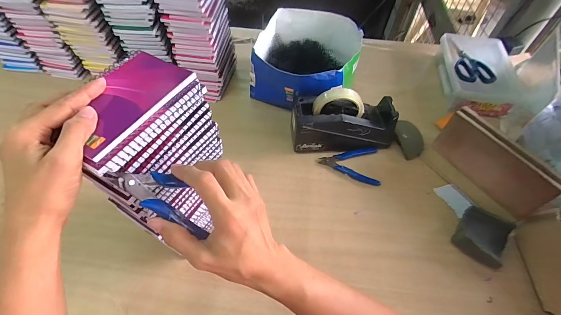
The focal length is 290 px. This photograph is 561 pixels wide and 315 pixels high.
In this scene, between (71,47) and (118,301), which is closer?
(118,301)

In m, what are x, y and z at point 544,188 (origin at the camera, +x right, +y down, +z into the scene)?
(0.463, 0.055, 0.509)

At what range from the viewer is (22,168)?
0.231 metres

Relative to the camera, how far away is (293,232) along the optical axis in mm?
528

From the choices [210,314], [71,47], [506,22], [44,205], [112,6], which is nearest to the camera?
[44,205]

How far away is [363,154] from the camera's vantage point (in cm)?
63.0

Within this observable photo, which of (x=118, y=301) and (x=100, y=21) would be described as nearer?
(x=118, y=301)

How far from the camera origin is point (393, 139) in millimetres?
633

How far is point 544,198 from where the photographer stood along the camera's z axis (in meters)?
0.509

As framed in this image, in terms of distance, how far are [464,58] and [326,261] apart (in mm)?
640

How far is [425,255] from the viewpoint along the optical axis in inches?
20.42

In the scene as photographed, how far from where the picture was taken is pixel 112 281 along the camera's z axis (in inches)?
18.29

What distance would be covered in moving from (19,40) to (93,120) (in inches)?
26.82

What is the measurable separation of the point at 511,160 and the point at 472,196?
0.375 feet

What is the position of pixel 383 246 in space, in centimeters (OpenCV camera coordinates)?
(18.5, 16.0, 52.2)

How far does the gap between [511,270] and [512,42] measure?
0.726m

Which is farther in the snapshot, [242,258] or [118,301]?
[118,301]

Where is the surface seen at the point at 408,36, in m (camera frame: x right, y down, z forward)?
(0.977, -0.930, 2.227)

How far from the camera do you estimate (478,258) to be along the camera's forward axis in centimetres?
50.3

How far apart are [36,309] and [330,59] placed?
71.7 cm

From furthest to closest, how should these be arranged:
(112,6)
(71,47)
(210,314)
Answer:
1. (71,47)
2. (112,6)
3. (210,314)

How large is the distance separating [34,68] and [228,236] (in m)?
0.848

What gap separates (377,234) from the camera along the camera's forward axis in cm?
53.6
